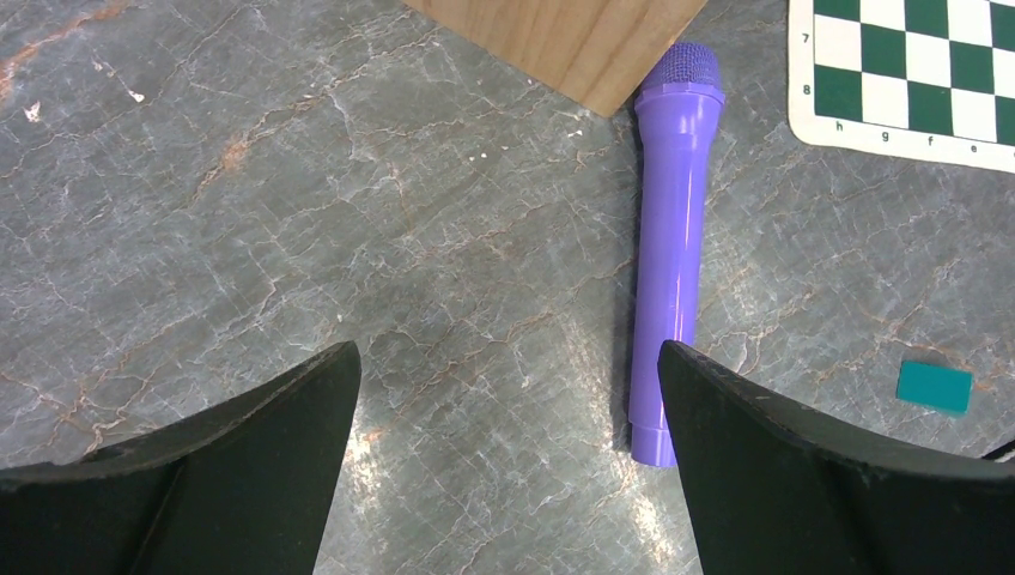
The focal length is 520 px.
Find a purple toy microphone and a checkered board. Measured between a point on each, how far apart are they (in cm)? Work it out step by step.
Purple toy microphone: at (678, 107), depth ≈ 28.0 cm
Checkered board: at (900, 62), depth ≈ 36.2 cm
Difference across the image ≈ 19.4 cm
Depth difference = 36.2 − 28.0 = 8.2 cm
Distance = √(difference across the image² + depth difference²) = √(19.4² + 8.2²) = 21.1 cm
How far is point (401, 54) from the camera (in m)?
0.30
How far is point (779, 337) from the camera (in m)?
0.32
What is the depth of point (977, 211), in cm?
36.0
